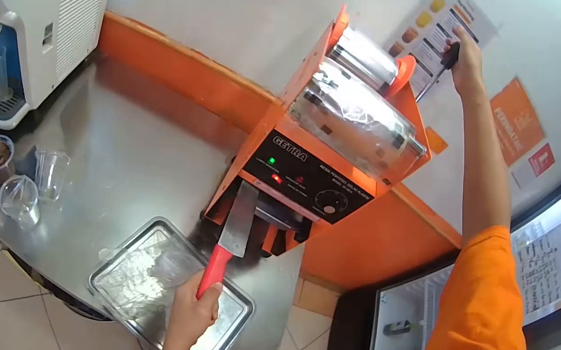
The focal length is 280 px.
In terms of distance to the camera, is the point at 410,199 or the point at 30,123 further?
the point at 410,199

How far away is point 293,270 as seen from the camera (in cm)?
71.3

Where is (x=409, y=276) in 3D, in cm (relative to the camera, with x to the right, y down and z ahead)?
(73.7, 56.9, 137.4)

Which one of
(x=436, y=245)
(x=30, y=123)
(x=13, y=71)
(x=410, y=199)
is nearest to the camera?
(x=13, y=71)

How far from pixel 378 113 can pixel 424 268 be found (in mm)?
1328

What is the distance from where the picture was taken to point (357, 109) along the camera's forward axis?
31.9 centimetres

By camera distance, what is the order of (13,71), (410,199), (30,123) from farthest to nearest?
1. (410,199)
2. (30,123)
3. (13,71)

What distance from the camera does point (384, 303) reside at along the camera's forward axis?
1387 mm

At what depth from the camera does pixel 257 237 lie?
0.719 meters

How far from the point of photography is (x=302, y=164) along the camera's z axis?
0.429m

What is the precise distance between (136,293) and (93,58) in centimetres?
75.3

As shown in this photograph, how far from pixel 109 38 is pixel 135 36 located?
99 mm

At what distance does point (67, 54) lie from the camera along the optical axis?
19.97 inches

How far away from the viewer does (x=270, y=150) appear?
1.401ft

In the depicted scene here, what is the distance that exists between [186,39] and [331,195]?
58.8cm

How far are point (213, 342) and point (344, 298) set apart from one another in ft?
4.281

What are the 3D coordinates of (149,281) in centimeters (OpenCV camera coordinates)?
(-26.5, 22.8, 50.5)

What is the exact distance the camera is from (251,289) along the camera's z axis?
24.72 inches

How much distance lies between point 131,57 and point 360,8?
67.6 cm

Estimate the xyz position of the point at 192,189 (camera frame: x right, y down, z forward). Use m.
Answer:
(-0.301, 0.052, 0.928)

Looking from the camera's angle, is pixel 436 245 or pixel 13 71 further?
pixel 436 245

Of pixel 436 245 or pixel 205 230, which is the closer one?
pixel 205 230

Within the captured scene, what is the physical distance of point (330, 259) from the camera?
5.335 ft
